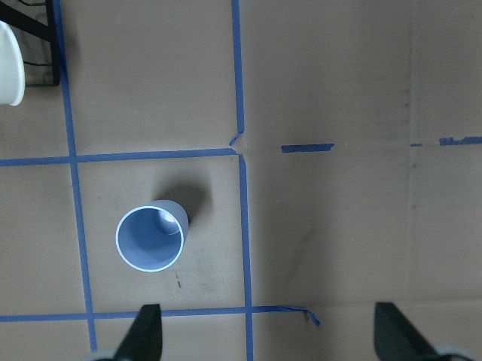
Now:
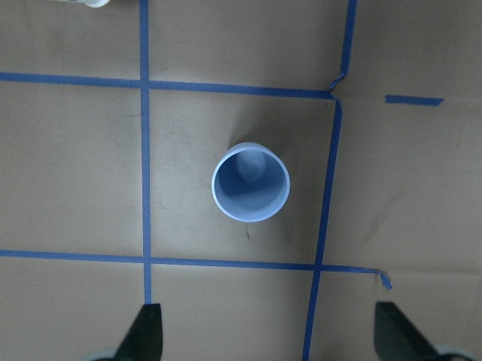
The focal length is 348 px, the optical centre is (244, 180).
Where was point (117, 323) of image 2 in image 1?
out of view
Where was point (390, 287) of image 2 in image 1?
[318, 323]
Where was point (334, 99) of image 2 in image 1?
[236, 154]
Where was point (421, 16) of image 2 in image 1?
[298, 78]
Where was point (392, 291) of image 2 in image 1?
[322, 327]
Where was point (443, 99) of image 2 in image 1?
[333, 144]
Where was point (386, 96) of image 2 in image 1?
[282, 147]
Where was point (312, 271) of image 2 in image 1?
[244, 314]
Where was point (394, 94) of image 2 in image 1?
[288, 144]
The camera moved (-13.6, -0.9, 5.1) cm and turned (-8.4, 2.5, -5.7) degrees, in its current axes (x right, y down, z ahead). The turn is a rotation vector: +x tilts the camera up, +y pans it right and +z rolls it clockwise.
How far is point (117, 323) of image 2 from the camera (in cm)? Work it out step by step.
In image 1: out of view, so can't triangulate
Estimated depth ≈ 51.4 cm
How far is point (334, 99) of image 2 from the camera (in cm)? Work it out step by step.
In image 1: (236, 154)
Lens distortion: small
Corrected for the turn = (236, 154) rotated by (8.4, -2.5, 5.7) degrees = (226, 100)
Disparity in x = 226 - 334 = -108 px
Pixels from centre = 226 - 244 = -18 px
Depth = (focal length * move right - pixels from centre * move ahead) / disparity = (348 * (-13.6) - (-18) * 5.1) / (-108) = (-4732.8 - (-91.8)) / (-108) = -4641 / (-108) = 43.0 cm
